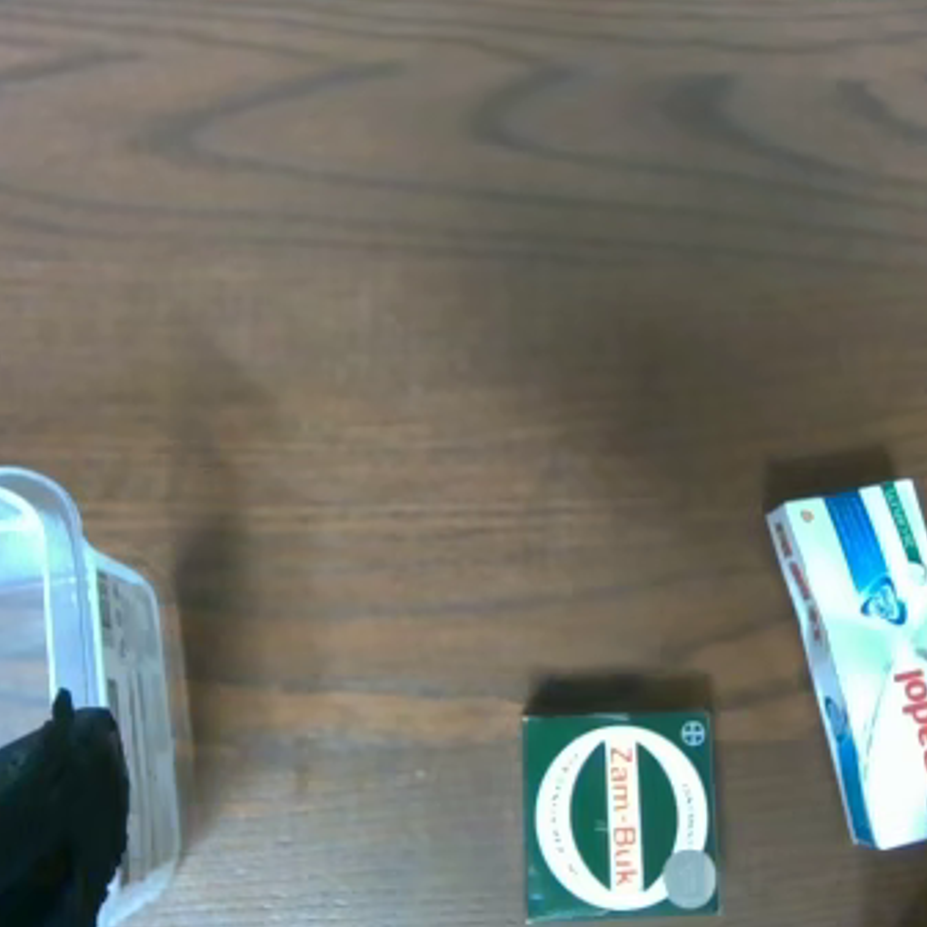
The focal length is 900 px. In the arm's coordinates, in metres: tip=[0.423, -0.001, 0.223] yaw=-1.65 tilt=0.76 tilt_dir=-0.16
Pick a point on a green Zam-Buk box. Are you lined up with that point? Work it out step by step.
Green Zam-Buk box: pixel (617, 768)
Where the gripper would land if lowered vertically: (516, 771)
Offset right in the image ≈ 0.032 m
Offset up in the image ≈ 0.002 m
Image right, in the arm's axes = (cos(yaw), sin(yaw)) = (cos(-1.65), sin(-1.65)) = (-0.079, -0.997)
Image up, in the arm's axes = (-sin(yaw), cos(yaw)) = (0.997, -0.079)
Move = offset right * image right + offset up * image up = 0.032 * (-0.079, -0.997) + 0.002 * (0.997, -0.079) = (-0.001, -0.032) m
Target = tip + move = (0.423, -0.001) + (-0.001, -0.032) = (0.422, -0.033) m
Length of the move = sqrt((-0.001)^2 + (-0.032)^2) = 0.032 m
Lined up (within 0.02 m)? 0.032 >= 0.02, so no
